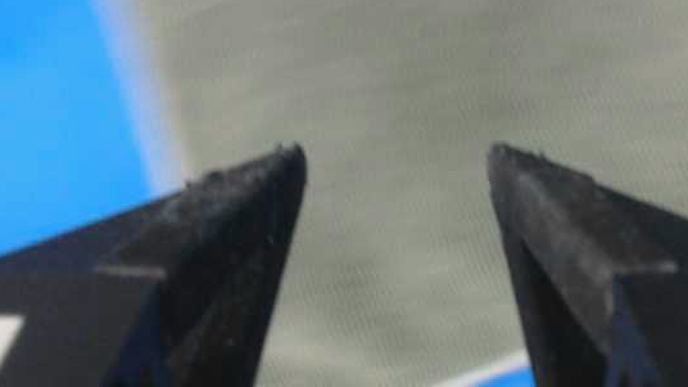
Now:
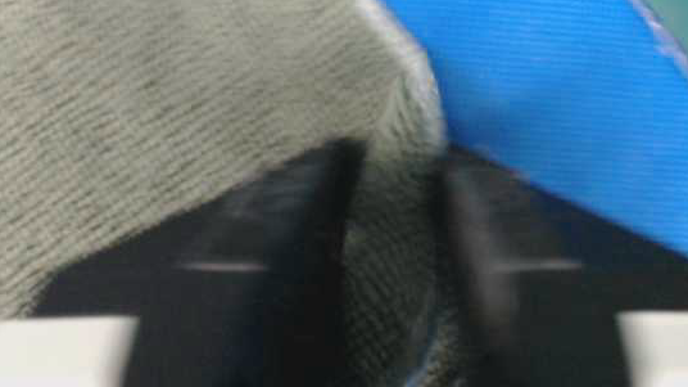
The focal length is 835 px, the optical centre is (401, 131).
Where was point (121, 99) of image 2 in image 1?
out of view
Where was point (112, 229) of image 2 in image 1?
out of view
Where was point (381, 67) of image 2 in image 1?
out of view
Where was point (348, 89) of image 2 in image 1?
out of view
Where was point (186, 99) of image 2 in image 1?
out of view
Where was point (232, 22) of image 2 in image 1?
out of view
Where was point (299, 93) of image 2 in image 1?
out of view
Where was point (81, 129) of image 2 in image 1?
out of view
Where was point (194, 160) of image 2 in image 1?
out of view
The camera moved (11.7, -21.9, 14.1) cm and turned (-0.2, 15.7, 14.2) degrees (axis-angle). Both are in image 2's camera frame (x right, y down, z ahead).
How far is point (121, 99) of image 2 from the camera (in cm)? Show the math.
In image 1: out of view, so can't triangulate
Depth by eye ≈ 16.3 cm
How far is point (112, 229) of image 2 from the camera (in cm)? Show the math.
In image 1: out of view, so can't triangulate
Depth by eye ≈ 16.0 cm
